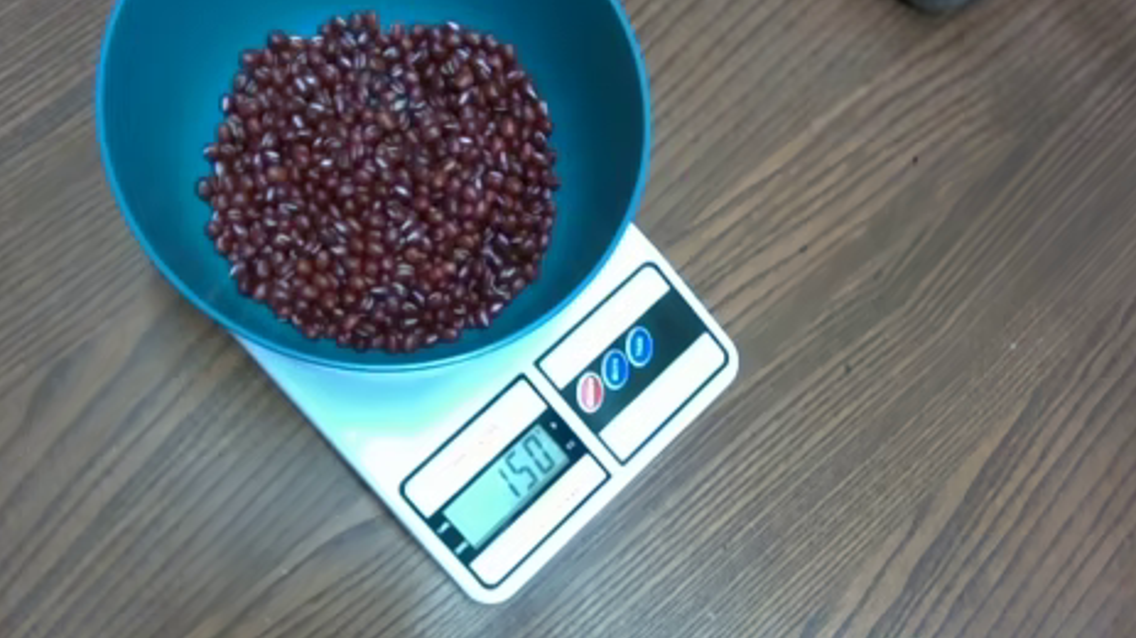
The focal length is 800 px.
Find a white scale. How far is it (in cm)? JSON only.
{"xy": [496, 442], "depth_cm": 31.3}
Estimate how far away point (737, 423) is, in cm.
34.8
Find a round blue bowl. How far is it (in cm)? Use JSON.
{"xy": [185, 25], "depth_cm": 26.1}
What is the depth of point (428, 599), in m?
0.320
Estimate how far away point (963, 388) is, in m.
0.365
